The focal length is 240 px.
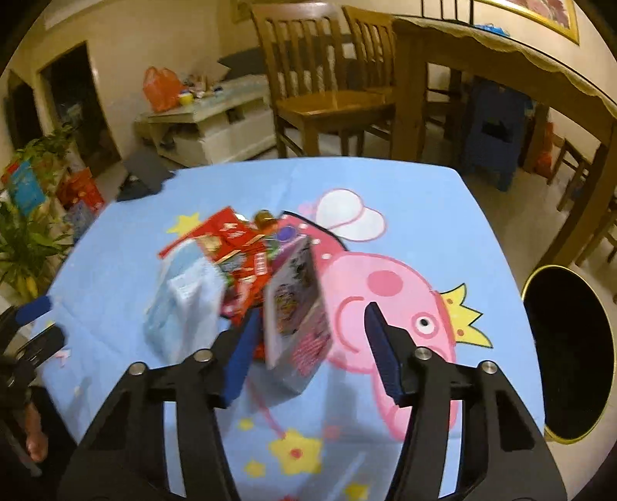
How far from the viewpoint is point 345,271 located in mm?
191

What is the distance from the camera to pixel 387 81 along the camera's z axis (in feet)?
3.321

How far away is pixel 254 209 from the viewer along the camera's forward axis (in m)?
0.260

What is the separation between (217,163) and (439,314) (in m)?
1.320

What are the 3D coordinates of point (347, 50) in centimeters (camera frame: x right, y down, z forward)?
(17.7, -99.1, 87.1)

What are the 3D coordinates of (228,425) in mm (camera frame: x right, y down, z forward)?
(-53, 112, 112)

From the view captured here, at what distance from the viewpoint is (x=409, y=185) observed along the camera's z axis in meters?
0.266

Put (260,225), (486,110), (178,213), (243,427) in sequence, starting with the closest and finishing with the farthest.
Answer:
(243,427) → (260,225) → (178,213) → (486,110)

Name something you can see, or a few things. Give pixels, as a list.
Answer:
- small pink box (297, 308)

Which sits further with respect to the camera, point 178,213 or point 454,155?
point 454,155

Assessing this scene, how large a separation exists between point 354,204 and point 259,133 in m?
1.302

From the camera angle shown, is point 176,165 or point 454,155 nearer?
point 454,155

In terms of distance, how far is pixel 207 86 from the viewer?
1354mm

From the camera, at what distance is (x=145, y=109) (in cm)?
201.2

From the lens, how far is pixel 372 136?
1.446m

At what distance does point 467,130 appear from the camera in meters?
0.925

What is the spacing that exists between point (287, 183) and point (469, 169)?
1.316m

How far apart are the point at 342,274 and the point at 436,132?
1.894 meters
